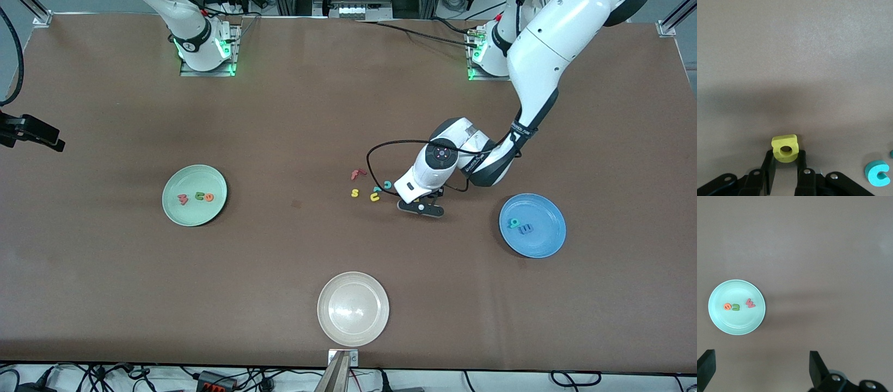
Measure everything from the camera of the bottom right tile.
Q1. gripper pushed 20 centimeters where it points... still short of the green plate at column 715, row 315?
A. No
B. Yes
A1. B

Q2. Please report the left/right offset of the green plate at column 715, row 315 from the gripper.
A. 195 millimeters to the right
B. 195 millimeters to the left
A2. B

